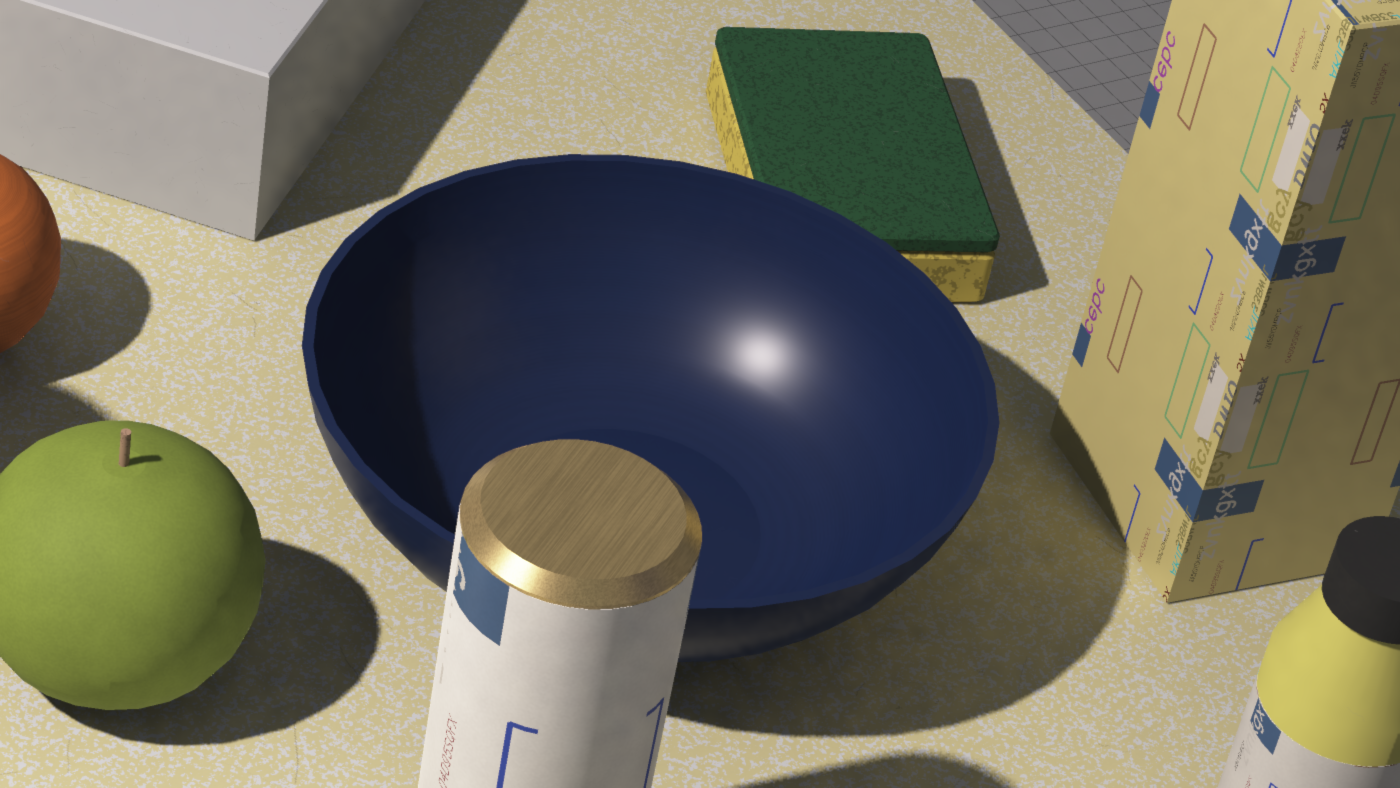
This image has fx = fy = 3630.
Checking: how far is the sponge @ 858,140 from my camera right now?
43.1 inches
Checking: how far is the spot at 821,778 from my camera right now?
36.3 inches
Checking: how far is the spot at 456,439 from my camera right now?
39.0 inches
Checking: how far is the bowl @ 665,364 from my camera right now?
40.2 inches
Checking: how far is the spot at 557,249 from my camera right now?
40.1 inches
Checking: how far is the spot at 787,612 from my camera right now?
35.0 inches
